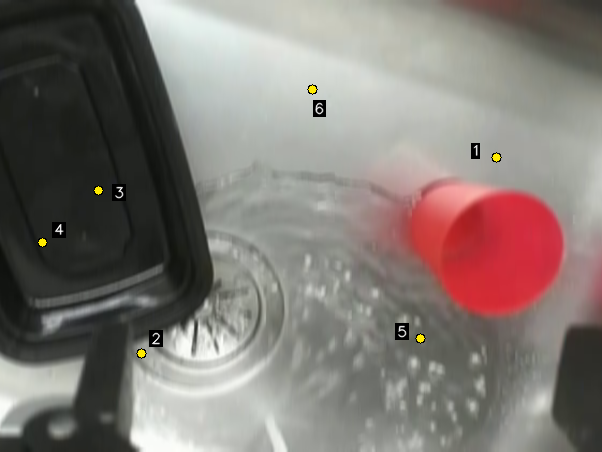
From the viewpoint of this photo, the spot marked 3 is 50.0 cm away.
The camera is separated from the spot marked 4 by 50.0 cm.
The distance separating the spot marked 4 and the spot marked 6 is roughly 20.2 cm.
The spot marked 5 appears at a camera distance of 58.3 cm.
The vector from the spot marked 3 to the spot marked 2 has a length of 12.2 cm.
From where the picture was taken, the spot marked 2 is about 54.2 cm away.
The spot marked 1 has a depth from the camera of 55.3 cm.
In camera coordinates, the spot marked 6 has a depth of 51.7 cm.
